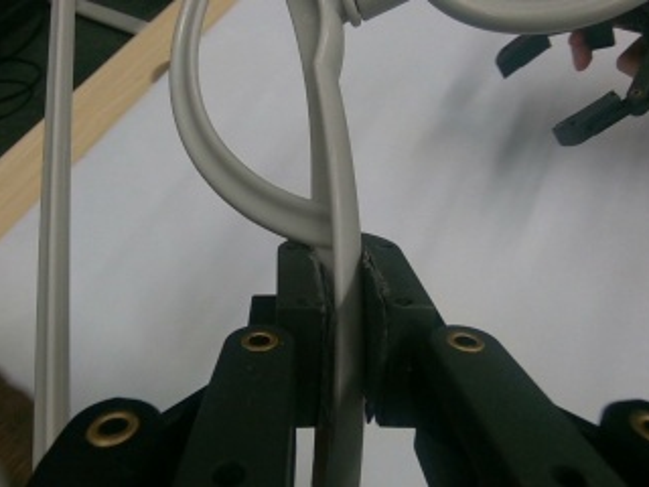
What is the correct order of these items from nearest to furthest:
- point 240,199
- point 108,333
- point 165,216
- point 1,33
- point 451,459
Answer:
point 451,459, point 240,199, point 108,333, point 165,216, point 1,33

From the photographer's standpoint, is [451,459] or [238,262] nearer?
[451,459]

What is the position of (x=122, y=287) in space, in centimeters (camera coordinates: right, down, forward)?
(-16.0, 3.4, 33.6)

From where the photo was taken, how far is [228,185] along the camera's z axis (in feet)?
0.330

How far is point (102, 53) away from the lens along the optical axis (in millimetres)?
1523

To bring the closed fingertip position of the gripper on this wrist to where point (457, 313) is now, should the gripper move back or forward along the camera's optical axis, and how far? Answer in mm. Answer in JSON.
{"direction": "forward", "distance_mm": 213}

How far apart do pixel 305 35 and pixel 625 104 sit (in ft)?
0.848

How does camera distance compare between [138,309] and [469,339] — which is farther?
[138,309]

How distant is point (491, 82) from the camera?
44.7cm

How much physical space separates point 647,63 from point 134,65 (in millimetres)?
480

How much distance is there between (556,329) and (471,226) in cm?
9.7

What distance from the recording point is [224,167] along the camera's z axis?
0.101m

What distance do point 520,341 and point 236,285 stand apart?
0.685 feet

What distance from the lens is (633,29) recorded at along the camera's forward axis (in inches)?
12.24

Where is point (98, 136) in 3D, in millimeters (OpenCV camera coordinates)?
(-235, -111, 439)

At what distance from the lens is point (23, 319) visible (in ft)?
1.057

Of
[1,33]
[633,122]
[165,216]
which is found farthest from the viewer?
[1,33]

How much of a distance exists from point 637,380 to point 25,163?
556 mm

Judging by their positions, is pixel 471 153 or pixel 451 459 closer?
pixel 451 459

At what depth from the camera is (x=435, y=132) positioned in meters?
0.414

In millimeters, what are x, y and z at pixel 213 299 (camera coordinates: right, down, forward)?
(-84, 42, 330)

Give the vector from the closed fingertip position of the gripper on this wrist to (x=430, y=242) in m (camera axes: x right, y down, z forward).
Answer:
(0.081, -0.007, 0.243)

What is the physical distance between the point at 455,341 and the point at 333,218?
0.037 metres

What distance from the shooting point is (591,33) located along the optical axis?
33.9 centimetres

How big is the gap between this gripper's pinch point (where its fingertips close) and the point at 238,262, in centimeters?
24.4

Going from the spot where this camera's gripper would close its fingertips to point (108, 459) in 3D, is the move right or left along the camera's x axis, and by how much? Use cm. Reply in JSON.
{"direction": "left", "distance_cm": 2.9}

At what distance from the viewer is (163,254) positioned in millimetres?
351
